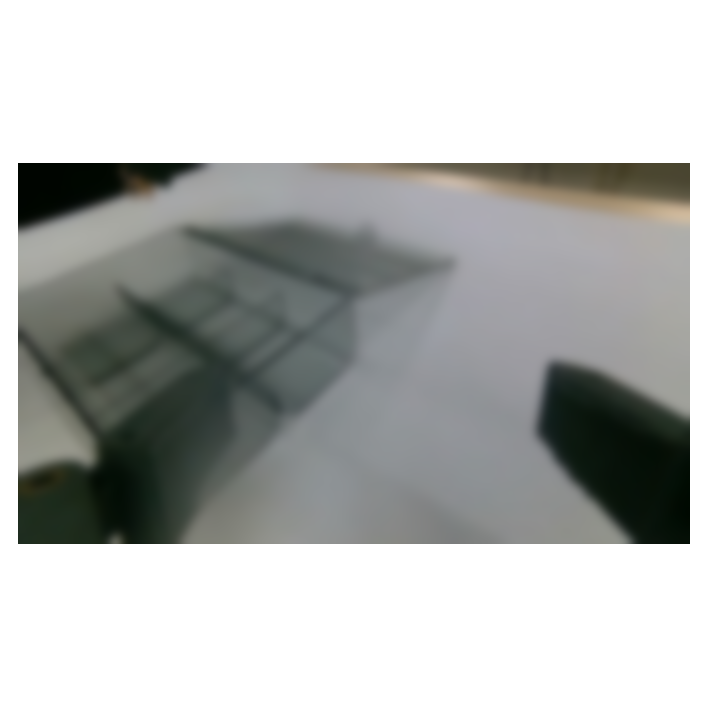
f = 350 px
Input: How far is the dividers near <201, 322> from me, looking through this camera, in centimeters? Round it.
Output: 25 cm
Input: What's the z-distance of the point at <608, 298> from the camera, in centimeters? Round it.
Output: 22 cm
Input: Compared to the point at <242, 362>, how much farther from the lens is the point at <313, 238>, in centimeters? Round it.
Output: 11 cm
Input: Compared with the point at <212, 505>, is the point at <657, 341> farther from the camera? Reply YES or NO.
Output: YES
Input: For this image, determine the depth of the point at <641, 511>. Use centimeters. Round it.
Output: 6 cm
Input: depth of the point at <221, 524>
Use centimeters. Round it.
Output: 15 cm
